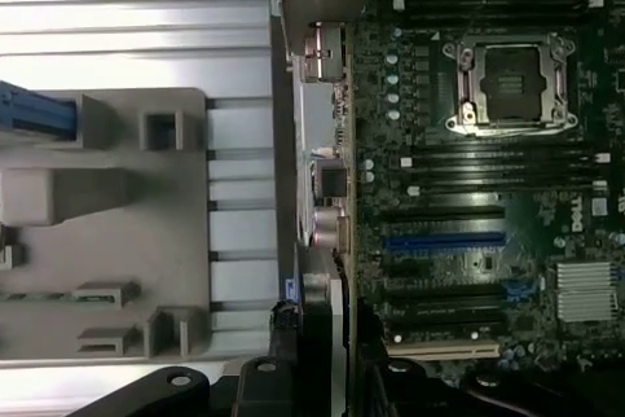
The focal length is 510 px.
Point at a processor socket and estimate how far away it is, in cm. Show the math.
Location: (513, 88)
Endpoints: (458, 87), (565, 83)
Size in the image = √((565 − 458)² + (87 − 83)²) = 107 px
Real size ≈ 8.2 cm
Distance = focal length × real size / size in the image = 510 × 8.2 / 107 = 39.1 cm
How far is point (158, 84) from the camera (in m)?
0.397
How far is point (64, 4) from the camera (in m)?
0.396
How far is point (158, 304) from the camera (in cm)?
39.3
